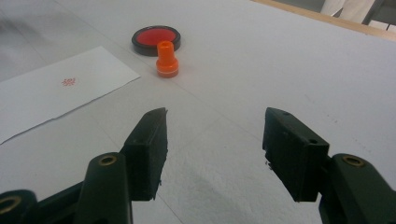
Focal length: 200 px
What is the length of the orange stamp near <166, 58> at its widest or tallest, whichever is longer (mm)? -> Best guess, 41 millimeters.
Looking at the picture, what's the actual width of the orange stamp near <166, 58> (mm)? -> Approximately 22 millimeters.
